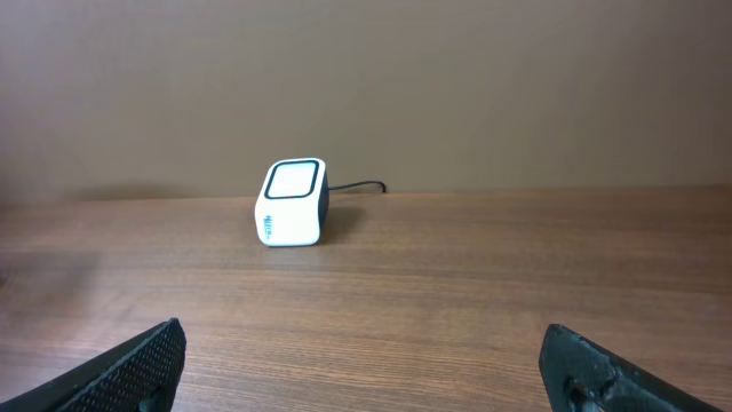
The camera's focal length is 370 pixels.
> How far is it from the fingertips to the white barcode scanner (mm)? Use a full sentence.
The distance from the fingertips to the white barcode scanner is 413 millimetres.
